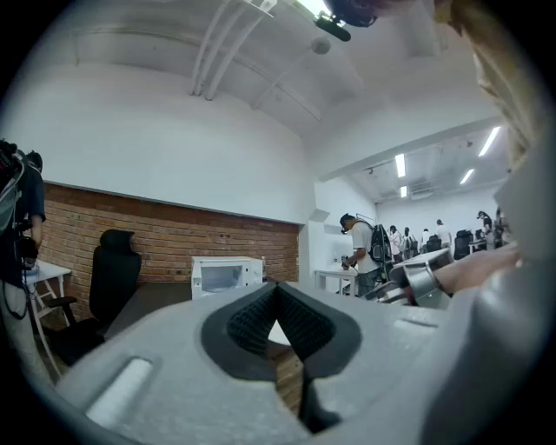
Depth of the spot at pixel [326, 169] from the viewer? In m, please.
Depth: 1.810 m.
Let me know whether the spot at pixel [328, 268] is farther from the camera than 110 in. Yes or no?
no
